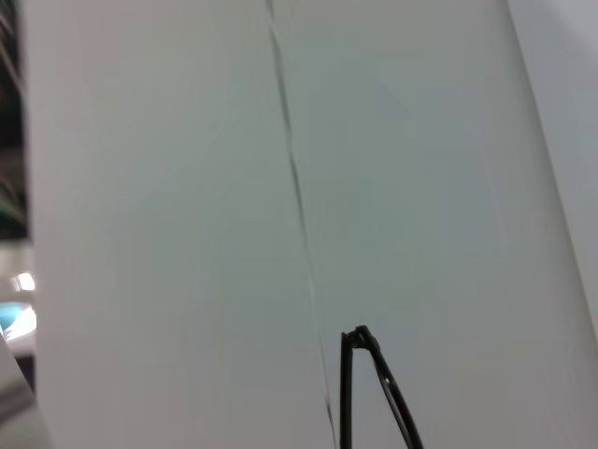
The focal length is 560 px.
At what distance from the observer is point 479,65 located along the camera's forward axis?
745 mm

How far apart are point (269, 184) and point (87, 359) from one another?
30.5 centimetres

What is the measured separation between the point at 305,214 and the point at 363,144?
0.389ft

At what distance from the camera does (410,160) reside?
72.1 cm

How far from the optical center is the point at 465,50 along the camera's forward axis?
75.6 cm

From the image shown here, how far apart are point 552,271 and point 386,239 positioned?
0.204m

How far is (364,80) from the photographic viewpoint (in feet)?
2.439

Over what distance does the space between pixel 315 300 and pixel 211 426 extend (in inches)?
7.40

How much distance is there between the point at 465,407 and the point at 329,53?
19.25 inches

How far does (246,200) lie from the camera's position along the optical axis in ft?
2.348

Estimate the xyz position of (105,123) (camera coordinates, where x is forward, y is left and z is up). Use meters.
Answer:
(0.746, 0.262, 0.133)

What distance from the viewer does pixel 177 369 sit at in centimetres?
67.5

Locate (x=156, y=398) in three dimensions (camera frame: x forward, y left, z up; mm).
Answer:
(672, 175, -203)

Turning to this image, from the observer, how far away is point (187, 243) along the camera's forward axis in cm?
70.6

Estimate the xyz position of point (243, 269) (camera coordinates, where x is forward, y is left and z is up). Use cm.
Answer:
(69.9, 7.7, -5.5)

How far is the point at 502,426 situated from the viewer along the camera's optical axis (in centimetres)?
65.8

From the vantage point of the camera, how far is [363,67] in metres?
0.762

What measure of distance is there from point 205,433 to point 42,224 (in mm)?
330
